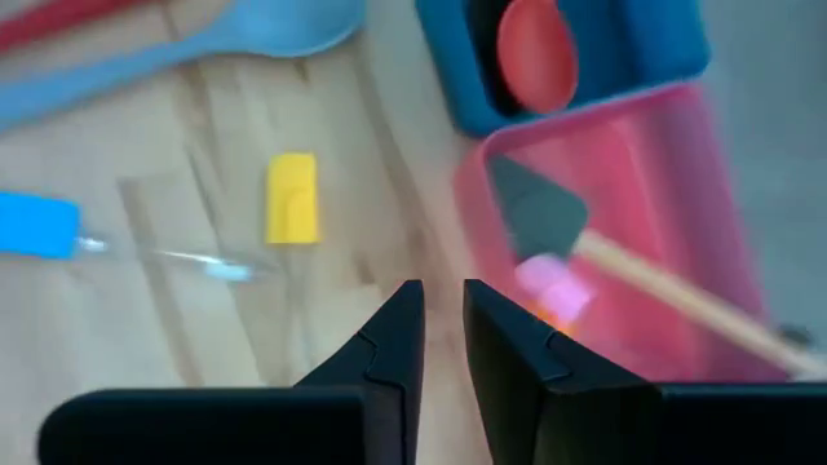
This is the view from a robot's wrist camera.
[INFO] the red utensil at [32, 20] left/right of gripper: left
[INFO] remaining stroke from fingertips to the red utensil at [32, 20]: 159mm
[INFO] delta to the pale-handled utensil at [272, 27] (gripper frame): left: 99mm, then up: 82mm, then forward: 197mm
[INFO] tool-frame up/down offset to the red utensil at [32, 20]: up: 83mm
